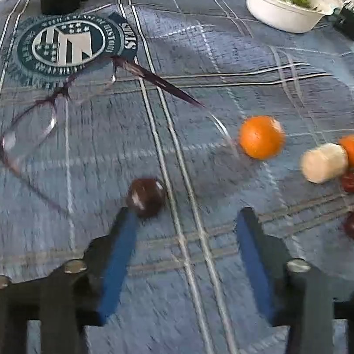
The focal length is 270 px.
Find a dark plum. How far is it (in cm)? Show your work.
Pixel: (147, 198)
Edges: (130, 184), (162, 208)
Apparent span = √((162 - 130)² + (208 - 184)²) = 40 px
Real span ≈ 2.6 cm
Depth = focal length × real span / apparent span = 270 × 2.6 / 40 = 17.6 cm
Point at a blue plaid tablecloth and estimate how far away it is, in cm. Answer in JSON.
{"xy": [151, 305], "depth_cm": 14.3}
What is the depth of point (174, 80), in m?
0.263
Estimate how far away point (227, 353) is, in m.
0.130
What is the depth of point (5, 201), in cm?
15.9
